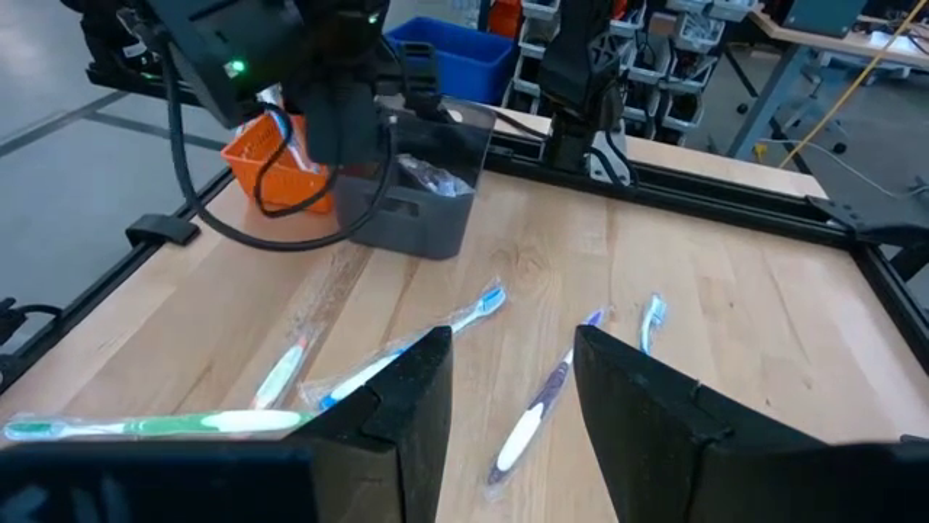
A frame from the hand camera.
[request] Along the approach axis, how far is the grey bin @ (417, 225) ahead of the jaws in cm? No need to be exact. Just the number.
[reply] 32
[request] What's the depth of the orange basket @ (292, 183) in this frame in cm? No need to be exact. Just the number.
[reply] 46
[request] Sideways move to line up with the orange basket @ (292, 183), please. Answer in cm. No need to be exact. Just the number. Use signs: + is left.
[reply] 19
[request] Euclidean distance, fingertips → the toothbrush @ (491, 299) in cm? No need to be exact. Just the number.
[reply] 31
